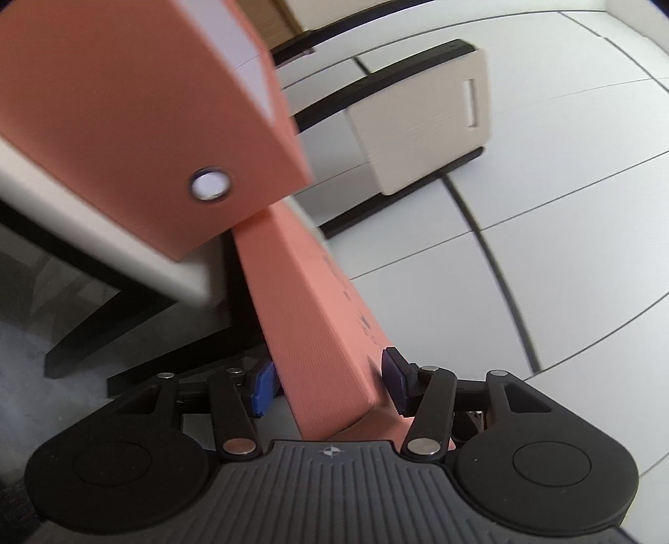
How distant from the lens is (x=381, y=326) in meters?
0.67

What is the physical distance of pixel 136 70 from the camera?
9.1 cm

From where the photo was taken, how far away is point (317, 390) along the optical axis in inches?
4.78

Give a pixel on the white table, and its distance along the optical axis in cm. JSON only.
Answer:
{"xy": [104, 218], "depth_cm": 15.0}

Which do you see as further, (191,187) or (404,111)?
(404,111)

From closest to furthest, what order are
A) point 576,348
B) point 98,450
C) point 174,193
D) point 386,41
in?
1. point 98,450
2. point 174,193
3. point 576,348
4. point 386,41

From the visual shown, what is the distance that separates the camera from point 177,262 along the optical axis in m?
0.21

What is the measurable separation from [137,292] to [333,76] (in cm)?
134.1

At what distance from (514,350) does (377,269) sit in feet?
1.18

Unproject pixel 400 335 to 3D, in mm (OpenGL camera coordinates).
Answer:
(149, -118, -645)

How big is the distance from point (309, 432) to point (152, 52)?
0.17 meters

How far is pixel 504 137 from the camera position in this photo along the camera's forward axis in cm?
73.6

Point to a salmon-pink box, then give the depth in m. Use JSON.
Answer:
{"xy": [318, 318], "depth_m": 0.139}

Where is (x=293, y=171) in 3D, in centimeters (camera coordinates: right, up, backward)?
(-2.2, 6.4, -17.6)

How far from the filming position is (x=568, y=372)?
0.48 m

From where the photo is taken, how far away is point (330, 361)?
0.415 feet

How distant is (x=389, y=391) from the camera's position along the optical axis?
12.8 centimetres

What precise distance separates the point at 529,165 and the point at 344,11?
0.61 metres

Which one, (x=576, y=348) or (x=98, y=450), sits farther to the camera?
(x=576, y=348)
